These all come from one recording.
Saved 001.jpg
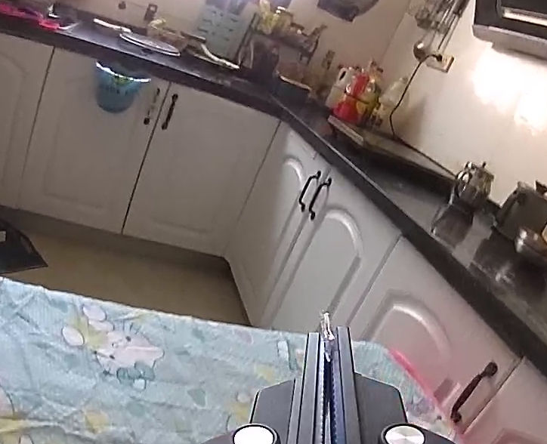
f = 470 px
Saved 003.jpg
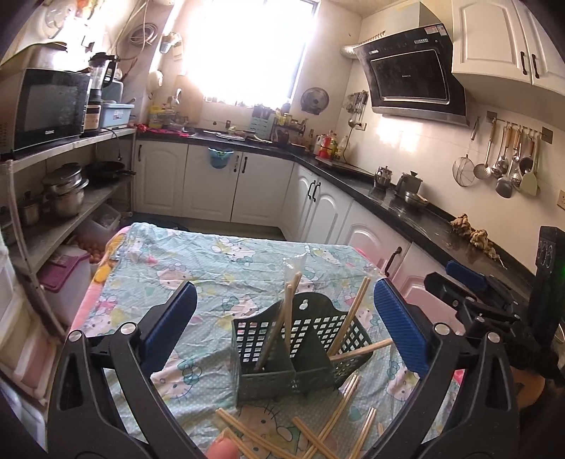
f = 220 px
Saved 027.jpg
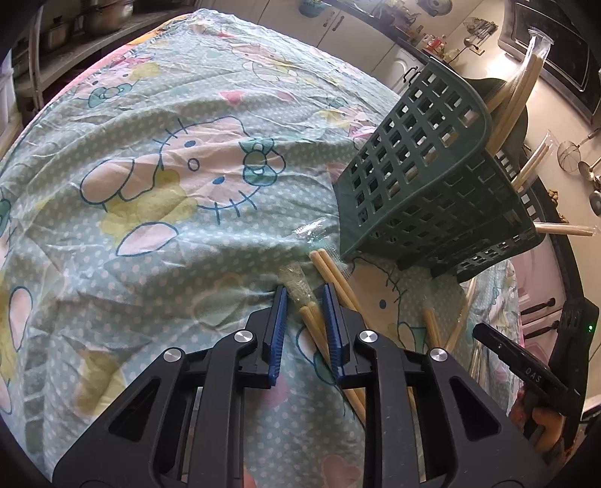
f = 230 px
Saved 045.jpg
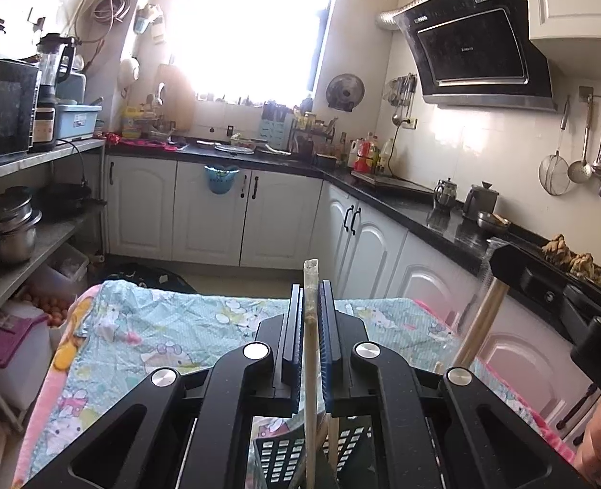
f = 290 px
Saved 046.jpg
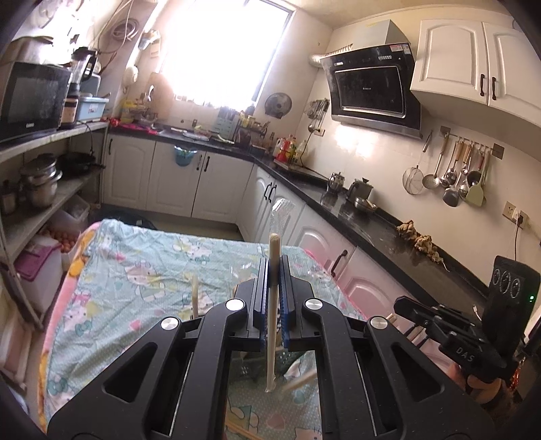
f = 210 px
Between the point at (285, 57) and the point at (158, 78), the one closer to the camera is the point at (158, 78).
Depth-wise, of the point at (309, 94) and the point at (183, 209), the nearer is the point at (183, 209).
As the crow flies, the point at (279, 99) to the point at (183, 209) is one hundred fifty centimetres.
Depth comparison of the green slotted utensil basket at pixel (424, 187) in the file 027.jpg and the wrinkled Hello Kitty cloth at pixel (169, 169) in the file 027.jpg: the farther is the wrinkled Hello Kitty cloth.
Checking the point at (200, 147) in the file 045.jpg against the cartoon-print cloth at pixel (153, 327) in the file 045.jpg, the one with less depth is the cartoon-print cloth at pixel (153, 327) in the file 045.jpg.
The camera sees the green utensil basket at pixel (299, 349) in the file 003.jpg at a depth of twenty-nine centimetres.
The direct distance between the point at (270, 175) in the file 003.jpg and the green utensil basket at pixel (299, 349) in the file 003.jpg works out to one hundred fifty centimetres.
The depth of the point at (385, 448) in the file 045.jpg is five centimetres.
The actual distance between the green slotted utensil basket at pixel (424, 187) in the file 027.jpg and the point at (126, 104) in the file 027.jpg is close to twenty-one centimetres.
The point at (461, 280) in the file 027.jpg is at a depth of twenty-one centimetres.
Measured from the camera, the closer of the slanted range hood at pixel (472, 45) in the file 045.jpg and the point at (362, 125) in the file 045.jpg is the slanted range hood at pixel (472, 45) in the file 045.jpg.
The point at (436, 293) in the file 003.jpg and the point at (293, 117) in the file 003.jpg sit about two hundred seventeen centimetres from each other.
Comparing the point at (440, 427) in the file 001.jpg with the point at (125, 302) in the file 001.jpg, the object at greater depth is the point at (125, 302) in the file 001.jpg.
